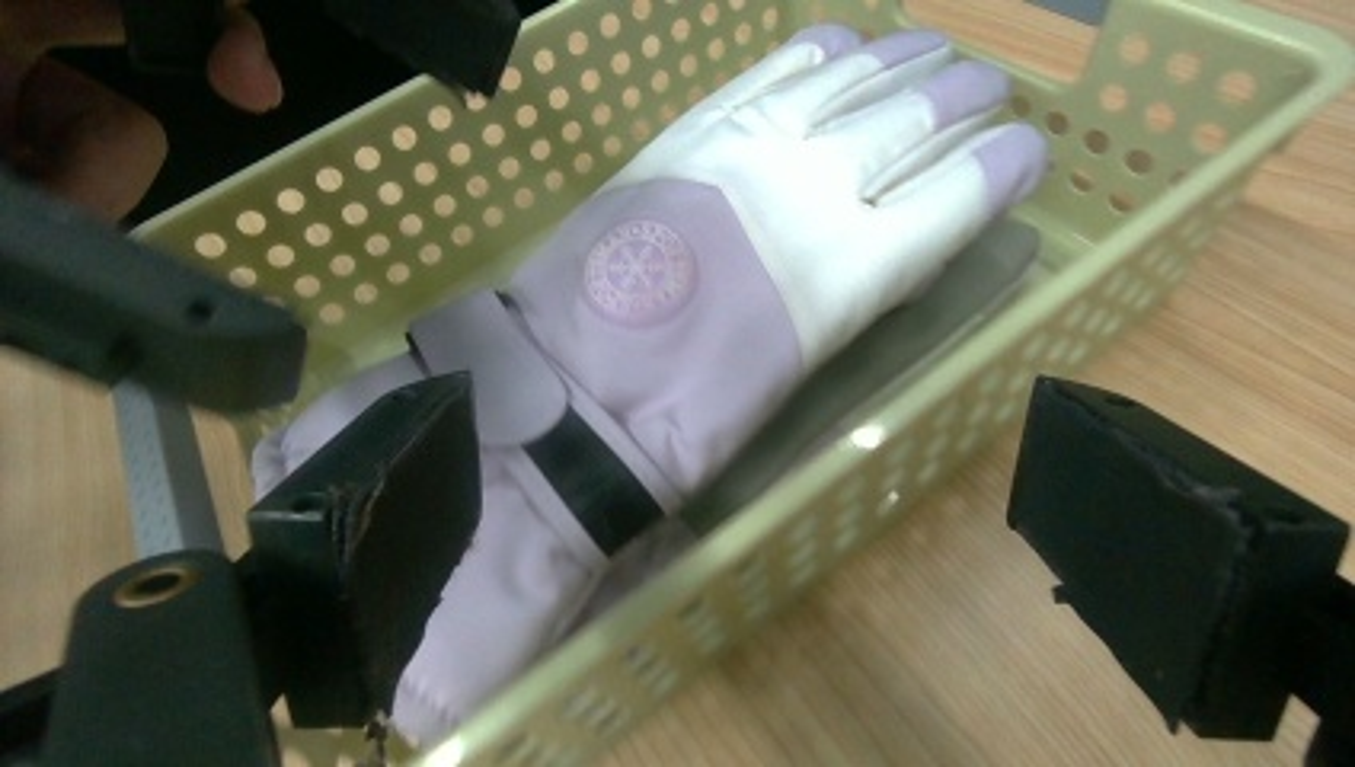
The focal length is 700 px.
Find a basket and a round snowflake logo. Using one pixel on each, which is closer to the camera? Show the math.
Basket: at (388, 215), depth ~ 25.3 cm
Round snowflake logo: at (640, 263), depth ~ 17.2 cm
Depths: 17.2 < 25.3
Closer to the camera: round snowflake logo
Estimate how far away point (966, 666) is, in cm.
17.7
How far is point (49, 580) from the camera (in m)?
0.236
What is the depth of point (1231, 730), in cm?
6.7
